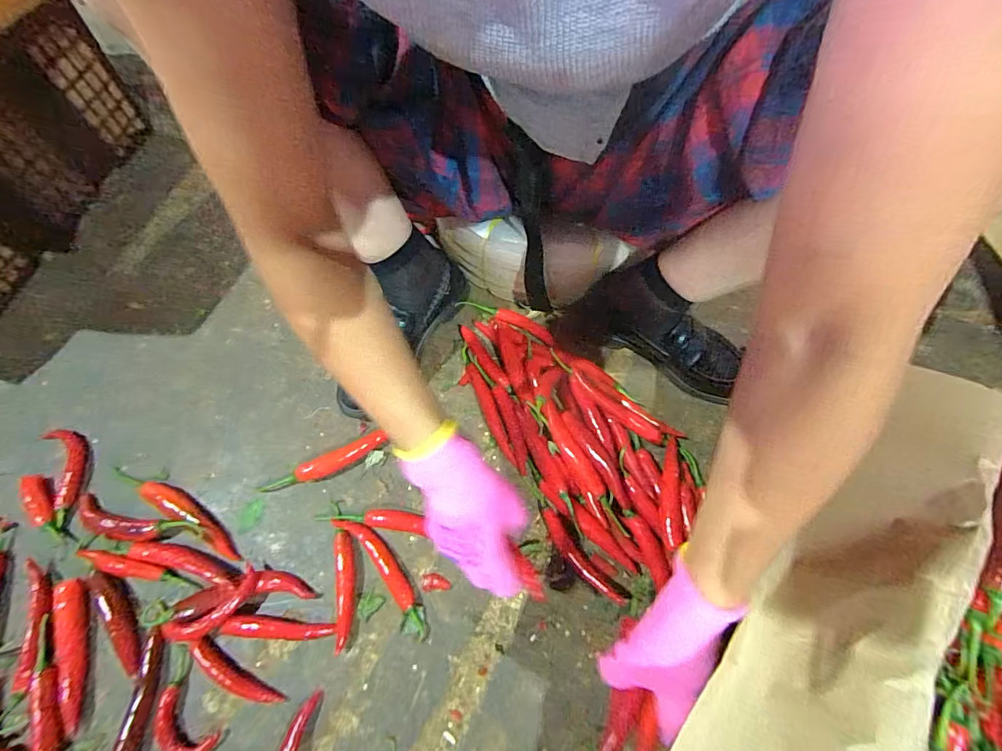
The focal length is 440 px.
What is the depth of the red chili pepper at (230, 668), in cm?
43.8
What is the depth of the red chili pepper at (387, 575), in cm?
47.4
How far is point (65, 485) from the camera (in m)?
0.51
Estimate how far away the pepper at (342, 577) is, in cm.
47.5
